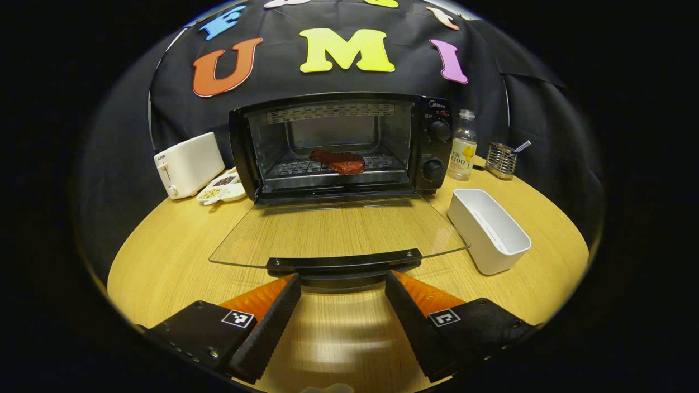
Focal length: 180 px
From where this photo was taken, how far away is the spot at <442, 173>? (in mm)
256mm from the camera.
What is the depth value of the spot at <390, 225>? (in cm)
Its depth is about 24cm.
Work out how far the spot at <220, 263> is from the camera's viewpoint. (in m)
It's 0.17m away.
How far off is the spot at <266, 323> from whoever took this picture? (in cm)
Looks like 6cm.
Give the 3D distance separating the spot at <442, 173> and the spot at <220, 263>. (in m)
Roughly 0.36m.
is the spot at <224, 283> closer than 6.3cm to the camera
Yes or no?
No
